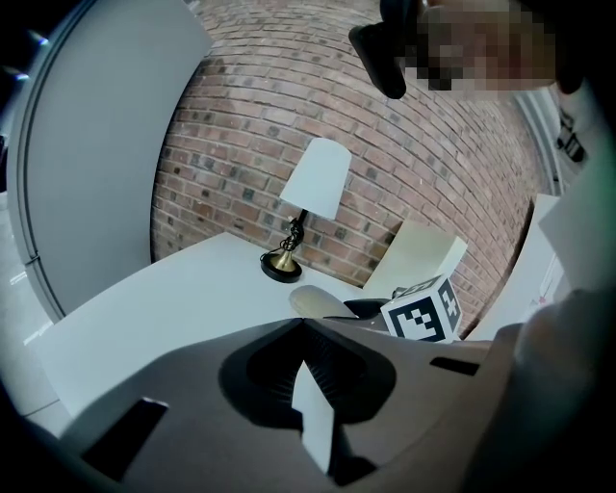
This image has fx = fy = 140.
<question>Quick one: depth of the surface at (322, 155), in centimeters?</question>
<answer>30.0 cm or so.</answer>
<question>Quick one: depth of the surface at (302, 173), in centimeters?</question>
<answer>That's 31.4 cm.</answer>
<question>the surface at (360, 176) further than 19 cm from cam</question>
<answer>Yes.</answer>
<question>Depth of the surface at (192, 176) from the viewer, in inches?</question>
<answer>Estimated at 18.5 in.</answer>
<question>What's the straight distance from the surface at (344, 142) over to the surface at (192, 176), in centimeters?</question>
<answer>Somewhere around 59.5 cm.</answer>
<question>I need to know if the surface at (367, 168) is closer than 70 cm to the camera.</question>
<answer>Yes.</answer>
